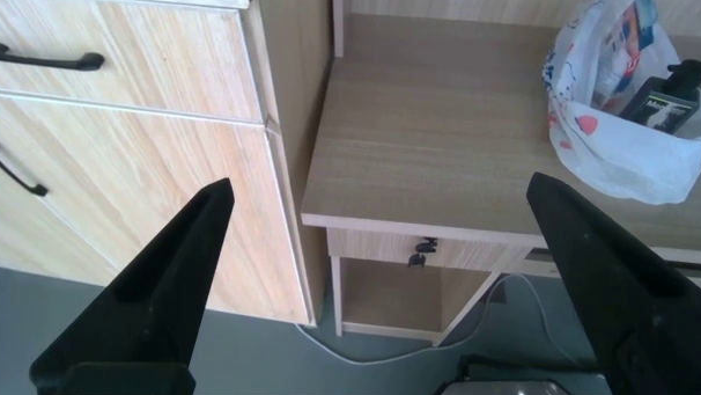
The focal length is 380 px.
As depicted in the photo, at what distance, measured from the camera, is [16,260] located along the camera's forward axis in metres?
0.99

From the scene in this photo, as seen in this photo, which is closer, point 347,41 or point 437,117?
point 437,117

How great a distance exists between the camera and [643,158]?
44.8cm

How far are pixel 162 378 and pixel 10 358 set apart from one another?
1.38 m

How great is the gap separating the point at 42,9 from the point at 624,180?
62.1cm

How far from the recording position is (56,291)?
113.9 centimetres

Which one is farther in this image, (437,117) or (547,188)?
(437,117)

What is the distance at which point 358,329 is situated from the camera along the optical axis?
1.02m

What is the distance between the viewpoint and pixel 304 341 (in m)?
1.04

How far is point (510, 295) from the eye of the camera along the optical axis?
3.696 ft

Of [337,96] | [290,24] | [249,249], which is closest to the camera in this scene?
[290,24]

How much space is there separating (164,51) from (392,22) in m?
0.48

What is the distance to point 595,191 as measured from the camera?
500mm

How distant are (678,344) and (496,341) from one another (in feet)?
3.58

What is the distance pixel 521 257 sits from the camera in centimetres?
53.8

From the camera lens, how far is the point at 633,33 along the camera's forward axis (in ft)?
1.66

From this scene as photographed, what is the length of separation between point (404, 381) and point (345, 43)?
817mm

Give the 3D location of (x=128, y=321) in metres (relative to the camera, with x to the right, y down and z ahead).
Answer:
(-0.044, 0.025, 0.075)

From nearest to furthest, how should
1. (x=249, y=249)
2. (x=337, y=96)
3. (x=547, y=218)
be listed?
(x=547, y=218) < (x=337, y=96) < (x=249, y=249)

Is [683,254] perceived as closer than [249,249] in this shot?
Yes

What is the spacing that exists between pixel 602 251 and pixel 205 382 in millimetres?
1097

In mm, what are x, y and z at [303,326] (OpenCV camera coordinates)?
(-131, 355, 1060)

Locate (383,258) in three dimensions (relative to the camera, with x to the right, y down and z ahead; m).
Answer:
(0.047, 0.090, 0.563)
